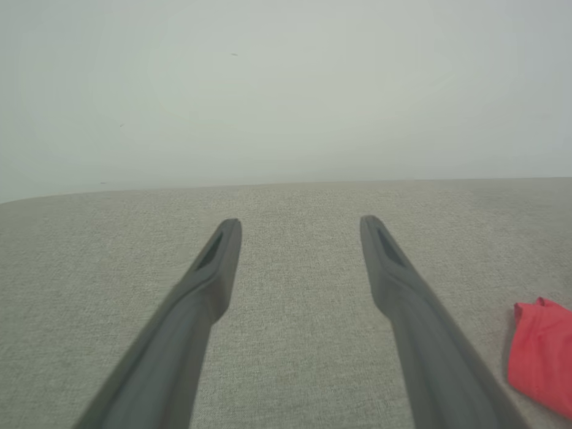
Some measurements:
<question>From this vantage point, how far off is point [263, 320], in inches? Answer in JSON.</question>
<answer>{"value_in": 9.3}</answer>
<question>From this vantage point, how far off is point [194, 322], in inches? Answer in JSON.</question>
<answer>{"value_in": 2.8}</answer>
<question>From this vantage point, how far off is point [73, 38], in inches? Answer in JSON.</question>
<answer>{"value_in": 18.3}</answer>
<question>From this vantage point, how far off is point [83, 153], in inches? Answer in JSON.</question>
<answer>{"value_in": 22.2}</answer>
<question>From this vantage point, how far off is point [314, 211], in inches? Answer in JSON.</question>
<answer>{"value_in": 14.5}</answer>
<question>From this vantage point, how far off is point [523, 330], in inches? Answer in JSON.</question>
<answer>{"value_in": 7.9}</answer>
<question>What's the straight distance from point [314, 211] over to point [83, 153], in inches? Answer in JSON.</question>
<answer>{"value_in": 17.9}</answer>
